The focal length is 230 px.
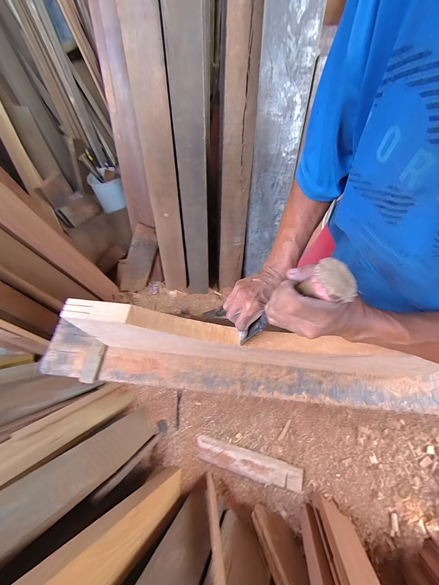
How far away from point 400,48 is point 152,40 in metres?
0.841

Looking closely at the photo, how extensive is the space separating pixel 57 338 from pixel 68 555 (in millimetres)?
414

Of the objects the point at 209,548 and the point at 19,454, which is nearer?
the point at 209,548

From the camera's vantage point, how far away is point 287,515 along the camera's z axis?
2.155 ft

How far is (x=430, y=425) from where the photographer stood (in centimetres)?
67.3

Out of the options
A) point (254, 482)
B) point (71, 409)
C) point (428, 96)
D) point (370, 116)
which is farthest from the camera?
point (71, 409)

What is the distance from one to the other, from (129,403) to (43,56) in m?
1.391

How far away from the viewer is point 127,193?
105.4cm

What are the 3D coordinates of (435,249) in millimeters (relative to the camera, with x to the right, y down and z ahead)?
(220, -44, 230)

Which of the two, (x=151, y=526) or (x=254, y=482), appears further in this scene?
(x=254, y=482)

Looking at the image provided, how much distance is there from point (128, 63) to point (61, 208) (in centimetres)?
73.3

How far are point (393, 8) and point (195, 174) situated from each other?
77.6cm

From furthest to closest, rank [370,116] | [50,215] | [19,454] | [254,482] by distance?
[50,215] > [254,482] > [19,454] > [370,116]

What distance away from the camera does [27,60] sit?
0.883 meters

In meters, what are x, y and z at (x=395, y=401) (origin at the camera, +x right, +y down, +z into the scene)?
(0.400, 0.247, 0.512)

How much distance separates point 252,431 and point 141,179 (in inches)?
45.27

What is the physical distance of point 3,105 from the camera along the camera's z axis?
890mm

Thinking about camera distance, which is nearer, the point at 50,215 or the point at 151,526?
the point at 151,526

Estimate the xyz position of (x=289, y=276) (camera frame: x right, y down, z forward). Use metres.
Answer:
(0.091, -0.021, 0.292)

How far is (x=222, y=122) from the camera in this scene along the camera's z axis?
821mm

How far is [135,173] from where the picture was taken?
3.371 feet

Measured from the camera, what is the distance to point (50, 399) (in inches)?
30.58

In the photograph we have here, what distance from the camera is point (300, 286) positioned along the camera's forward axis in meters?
0.277
